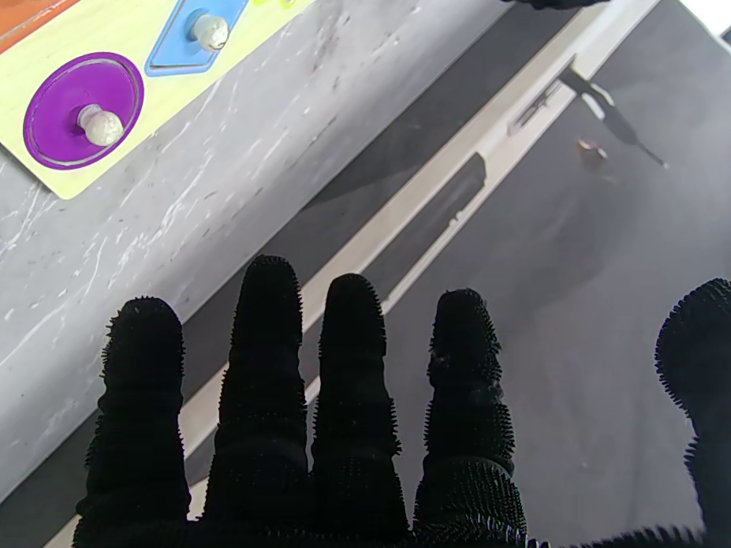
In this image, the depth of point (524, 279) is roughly 63 centimetres.
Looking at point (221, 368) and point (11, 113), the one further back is point (221, 368).
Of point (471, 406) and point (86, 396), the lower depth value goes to point (471, 406).
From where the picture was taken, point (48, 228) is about 18 centimetres away.
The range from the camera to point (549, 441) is 59 centimetres.
